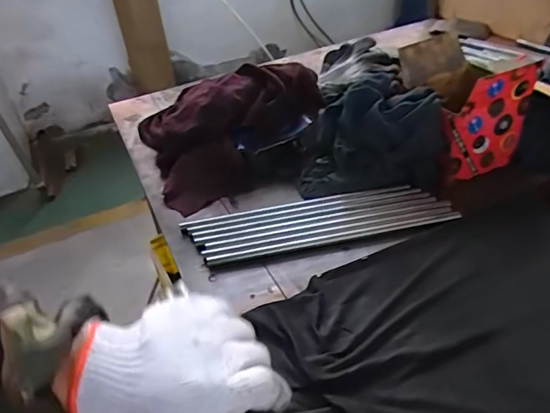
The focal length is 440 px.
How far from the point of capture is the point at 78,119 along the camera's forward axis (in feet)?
7.50

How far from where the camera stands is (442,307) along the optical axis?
0.51 m

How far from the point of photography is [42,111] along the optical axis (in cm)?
216.3

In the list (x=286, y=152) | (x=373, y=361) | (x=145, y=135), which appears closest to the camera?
(x=373, y=361)

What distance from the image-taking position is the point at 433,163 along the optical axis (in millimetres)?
683

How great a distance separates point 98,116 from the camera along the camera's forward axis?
231.8cm

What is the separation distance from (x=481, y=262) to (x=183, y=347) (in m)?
0.41

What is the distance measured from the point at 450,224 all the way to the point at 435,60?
26.9 cm

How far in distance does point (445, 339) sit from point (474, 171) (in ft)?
1.03

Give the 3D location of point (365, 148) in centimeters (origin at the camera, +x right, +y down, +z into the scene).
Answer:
(13.5, -8.7, 67.1)

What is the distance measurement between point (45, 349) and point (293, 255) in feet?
1.19

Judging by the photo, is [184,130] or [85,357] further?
[184,130]

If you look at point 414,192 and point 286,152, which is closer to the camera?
point 414,192

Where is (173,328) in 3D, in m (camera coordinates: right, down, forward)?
(-0.071, 0.085, 0.308)

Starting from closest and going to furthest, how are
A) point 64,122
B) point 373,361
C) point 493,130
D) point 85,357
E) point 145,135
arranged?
point 85,357 < point 373,361 < point 493,130 < point 145,135 < point 64,122

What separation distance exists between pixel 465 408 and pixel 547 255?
0.791ft

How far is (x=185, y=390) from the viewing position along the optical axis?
27.9 cm

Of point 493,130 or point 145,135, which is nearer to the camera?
point 493,130

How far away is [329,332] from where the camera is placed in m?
0.49

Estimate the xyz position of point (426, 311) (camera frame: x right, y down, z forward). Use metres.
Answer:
(0.168, 0.117, 0.506)

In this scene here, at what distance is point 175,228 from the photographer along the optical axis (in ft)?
2.19

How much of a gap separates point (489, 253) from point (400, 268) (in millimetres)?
110

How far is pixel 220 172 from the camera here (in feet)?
2.40
